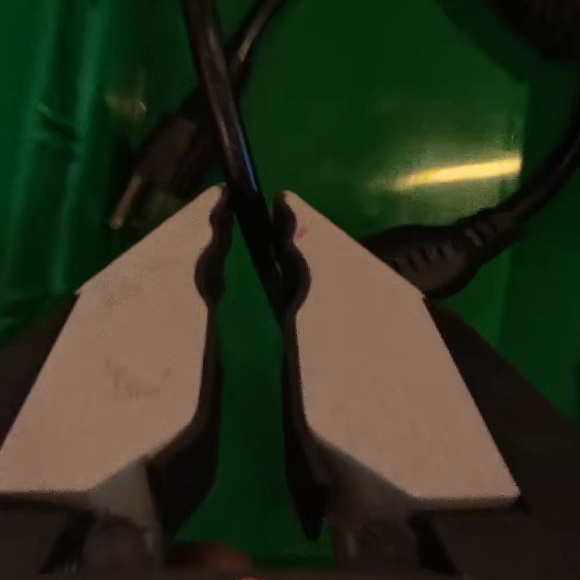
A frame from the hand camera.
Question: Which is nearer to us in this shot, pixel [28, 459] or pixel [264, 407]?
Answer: Pixel [28, 459].

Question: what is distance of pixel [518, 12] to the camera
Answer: About 191 millimeters.

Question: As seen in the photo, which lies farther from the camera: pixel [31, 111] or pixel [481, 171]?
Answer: Pixel [481, 171].

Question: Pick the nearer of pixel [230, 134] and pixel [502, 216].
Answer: Pixel [230, 134].

